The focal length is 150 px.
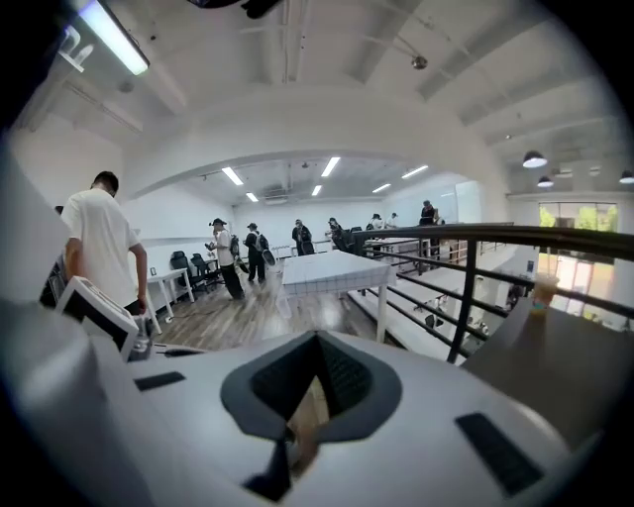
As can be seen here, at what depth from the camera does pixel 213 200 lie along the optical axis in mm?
4506

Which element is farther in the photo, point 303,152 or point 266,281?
point 266,281

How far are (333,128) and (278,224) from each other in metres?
4.375

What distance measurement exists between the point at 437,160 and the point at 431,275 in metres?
2.236

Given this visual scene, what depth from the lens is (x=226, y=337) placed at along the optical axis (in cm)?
150.7

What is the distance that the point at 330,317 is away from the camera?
1.811 metres

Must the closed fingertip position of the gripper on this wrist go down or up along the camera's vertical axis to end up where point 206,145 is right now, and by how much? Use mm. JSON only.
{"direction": "up", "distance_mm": 1541}

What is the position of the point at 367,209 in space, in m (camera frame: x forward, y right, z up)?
(6.085, 2.058, 2.064)

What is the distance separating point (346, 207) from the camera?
5958 mm

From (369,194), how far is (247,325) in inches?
237.10

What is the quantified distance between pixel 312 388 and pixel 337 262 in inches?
41.22

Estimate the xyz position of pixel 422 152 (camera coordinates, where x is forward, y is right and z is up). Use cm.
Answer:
(204.0, 185.6, 189.7)

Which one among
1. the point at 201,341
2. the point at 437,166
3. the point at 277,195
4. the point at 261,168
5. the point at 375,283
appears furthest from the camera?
the point at 277,195

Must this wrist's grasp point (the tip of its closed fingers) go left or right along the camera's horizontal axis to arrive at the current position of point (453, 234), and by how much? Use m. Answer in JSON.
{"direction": "right", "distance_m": 0.774}

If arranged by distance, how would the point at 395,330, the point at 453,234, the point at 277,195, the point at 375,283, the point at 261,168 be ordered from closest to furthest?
the point at 453,234
the point at 375,283
the point at 395,330
the point at 261,168
the point at 277,195

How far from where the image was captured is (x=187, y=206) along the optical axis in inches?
122.86

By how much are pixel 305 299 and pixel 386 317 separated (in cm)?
133.5

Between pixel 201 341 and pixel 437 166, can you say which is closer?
pixel 201 341

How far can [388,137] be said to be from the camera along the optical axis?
6.156 ft

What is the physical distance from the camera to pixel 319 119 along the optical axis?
165.3cm

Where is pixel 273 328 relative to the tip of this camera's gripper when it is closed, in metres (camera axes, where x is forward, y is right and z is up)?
(1.576, -0.539, -0.806)

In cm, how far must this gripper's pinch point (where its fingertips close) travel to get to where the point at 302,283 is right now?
85.8

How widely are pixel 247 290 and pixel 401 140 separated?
4.210 m

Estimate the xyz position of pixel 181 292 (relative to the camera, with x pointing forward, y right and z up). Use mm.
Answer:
(2790, -3270, -836)

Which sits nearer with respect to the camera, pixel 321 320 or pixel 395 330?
pixel 395 330

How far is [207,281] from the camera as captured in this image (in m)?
3.519

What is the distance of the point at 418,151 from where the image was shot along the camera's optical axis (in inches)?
79.52
